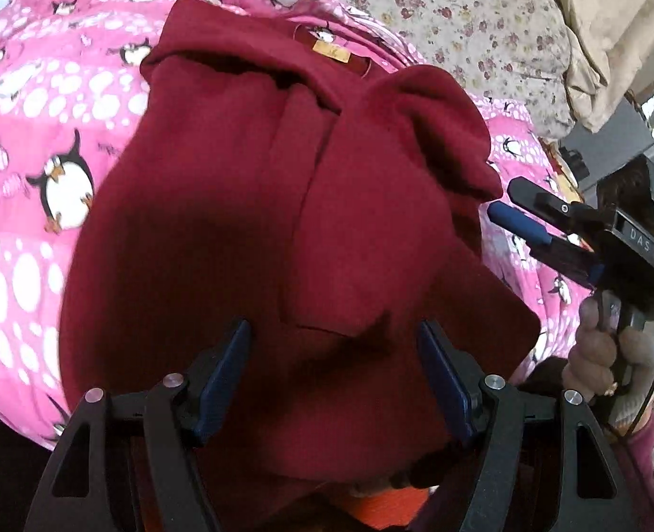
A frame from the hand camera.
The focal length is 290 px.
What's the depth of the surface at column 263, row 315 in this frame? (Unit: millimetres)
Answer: 127 mm
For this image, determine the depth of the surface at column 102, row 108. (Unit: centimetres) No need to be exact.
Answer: 12 cm
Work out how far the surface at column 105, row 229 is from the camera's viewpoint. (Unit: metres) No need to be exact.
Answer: 0.10 m
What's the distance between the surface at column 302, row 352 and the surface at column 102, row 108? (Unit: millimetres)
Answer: 186 mm
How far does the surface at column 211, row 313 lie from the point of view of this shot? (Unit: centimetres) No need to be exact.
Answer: 12 cm
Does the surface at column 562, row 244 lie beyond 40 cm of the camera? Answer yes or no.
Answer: no
